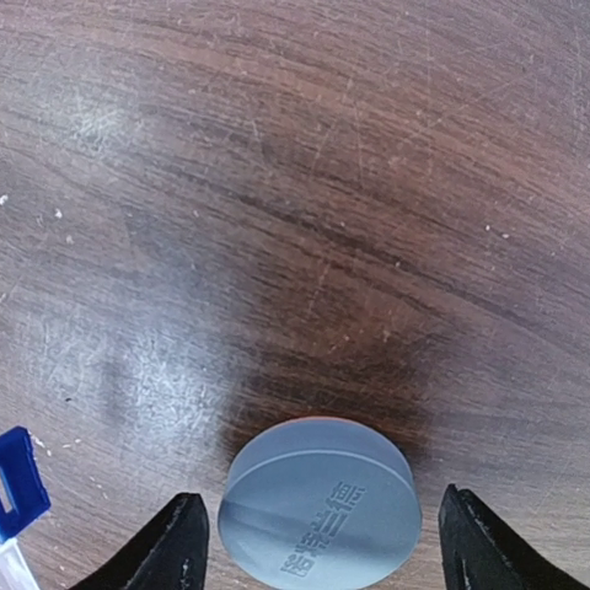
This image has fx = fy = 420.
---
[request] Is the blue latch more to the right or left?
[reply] Left.
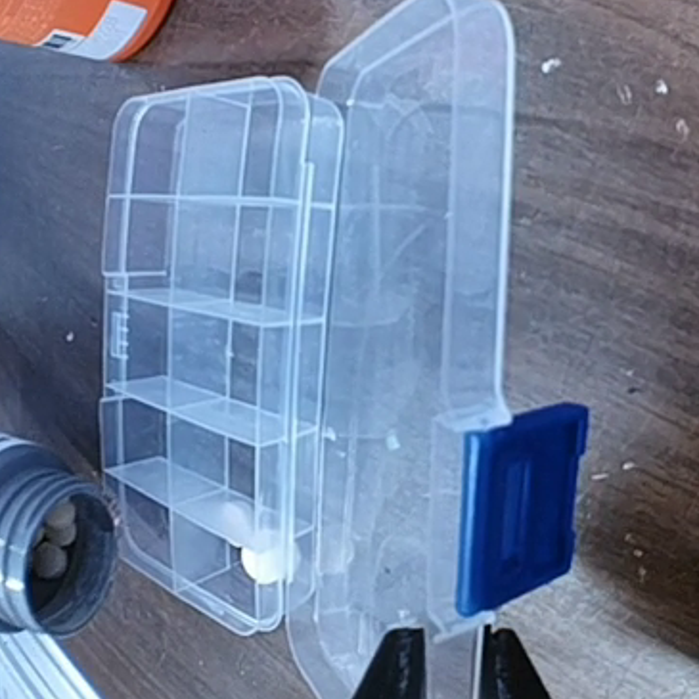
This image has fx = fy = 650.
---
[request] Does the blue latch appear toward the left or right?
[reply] Right.
